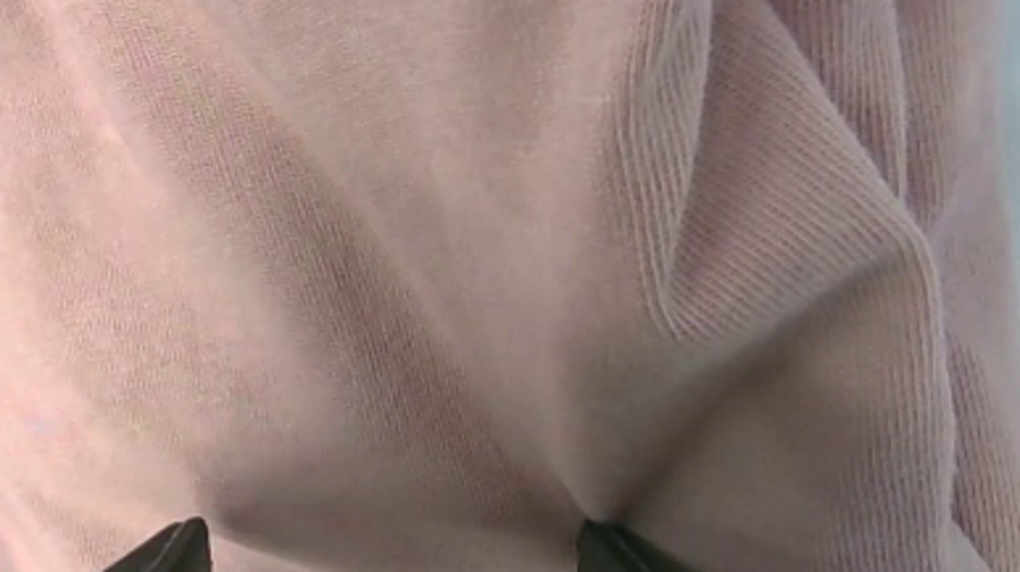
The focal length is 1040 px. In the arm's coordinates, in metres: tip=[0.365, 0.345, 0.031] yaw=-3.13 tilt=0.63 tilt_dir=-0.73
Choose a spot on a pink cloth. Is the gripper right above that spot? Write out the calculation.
Pink cloth: at (401, 172)
Going straight down, the gripper lands at: (393, 544)
Error right in the image ≈ 0.005 m
Error up in the image ≈ 0.055 m
Image right, in the arm's axes = (cos(yaw), sin(yaw)) = (cos(-3.13), sin(-3.13)) = (-1.000, -0.012)
Image up, in the arm's axes = (-sin(yaw), cos(yaw)) = (0.012, -1.000)
Move = error right × image right + error up × image up = 0.005 × (-1.000, -0.012) + 0.055 × (0.012, -1.000) = (-0.004, -0.055) m
Goal = tip + move = (0.365, 0.345) + (-0.004, -0.055) = (0.361, 0.290) m
Distance to move = √((-0.004)² + (-0.055)²) = 0.055 m
Lined up (within 0.02 m)? 0.055 ≥ 0.02, so no
